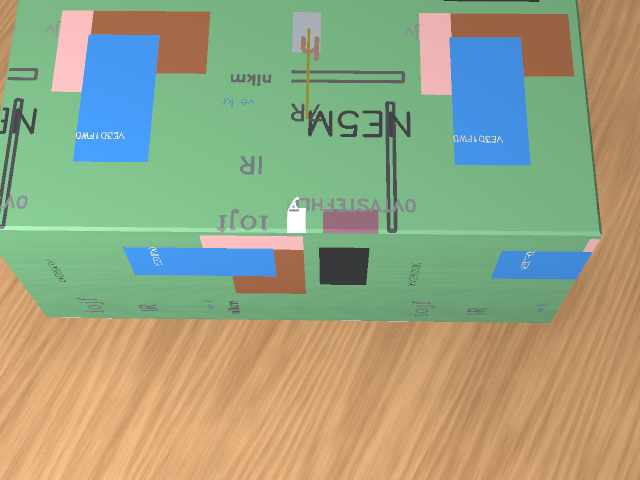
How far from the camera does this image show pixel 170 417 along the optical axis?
31.3 cm

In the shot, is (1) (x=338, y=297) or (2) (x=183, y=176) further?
(1) (x=338, y=297)

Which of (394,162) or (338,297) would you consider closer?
(394,162)

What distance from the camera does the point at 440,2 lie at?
0.953 ft

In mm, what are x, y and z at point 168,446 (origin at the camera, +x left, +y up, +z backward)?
(45, -62, -310)

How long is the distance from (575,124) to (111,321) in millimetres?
154

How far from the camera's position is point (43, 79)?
0.281 m

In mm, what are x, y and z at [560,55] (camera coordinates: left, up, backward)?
(-66, 50, -283)

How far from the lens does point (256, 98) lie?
0.913ft

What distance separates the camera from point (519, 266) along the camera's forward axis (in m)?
0.282

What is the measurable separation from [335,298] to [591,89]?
0.125 metres

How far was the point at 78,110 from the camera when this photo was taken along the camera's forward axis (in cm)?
27.7

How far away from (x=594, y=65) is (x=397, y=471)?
0.522 feet

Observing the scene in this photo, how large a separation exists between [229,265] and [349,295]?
0.040 metres

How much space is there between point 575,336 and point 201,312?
117 mm

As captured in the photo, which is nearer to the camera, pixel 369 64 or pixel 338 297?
pixel 369 64

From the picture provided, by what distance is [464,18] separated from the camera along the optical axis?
0.946 ft

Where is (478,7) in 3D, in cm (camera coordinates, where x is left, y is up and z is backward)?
(-4.4, 6.5, -29.0)

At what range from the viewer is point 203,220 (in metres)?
0.264

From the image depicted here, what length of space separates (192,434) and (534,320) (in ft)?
0.363

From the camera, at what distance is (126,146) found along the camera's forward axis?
0.273m
